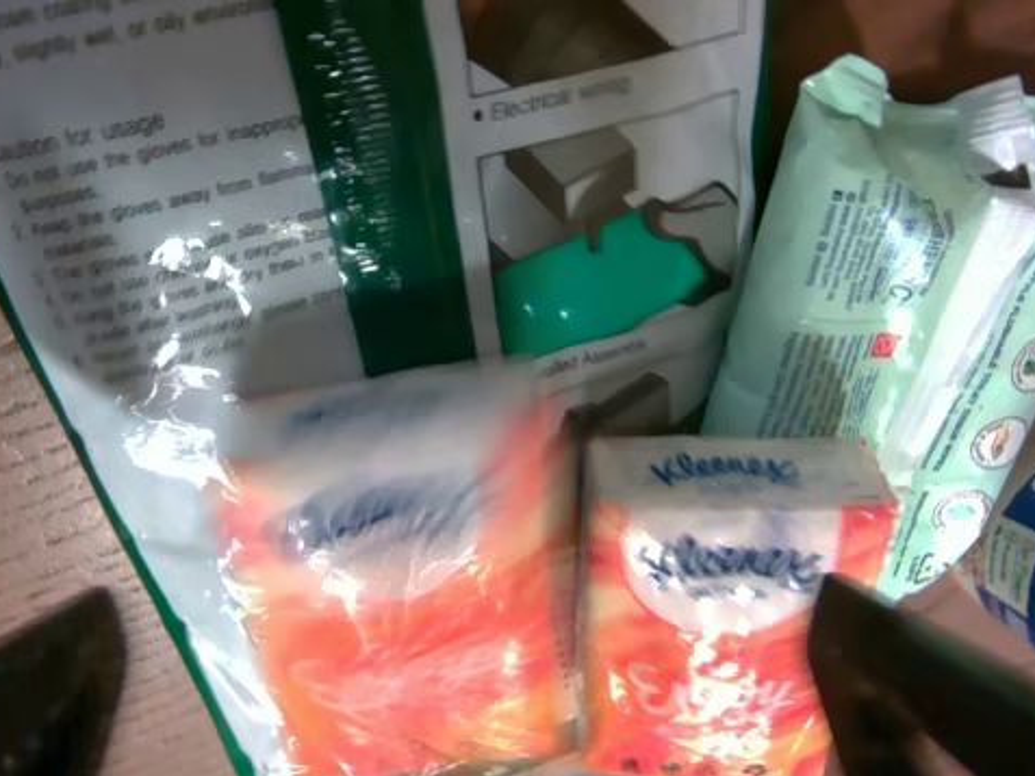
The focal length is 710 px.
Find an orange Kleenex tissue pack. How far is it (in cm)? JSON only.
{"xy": [395, 488], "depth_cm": 10.4}
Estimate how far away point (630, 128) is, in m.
0.12
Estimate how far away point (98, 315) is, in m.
0.11
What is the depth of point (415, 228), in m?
0.11
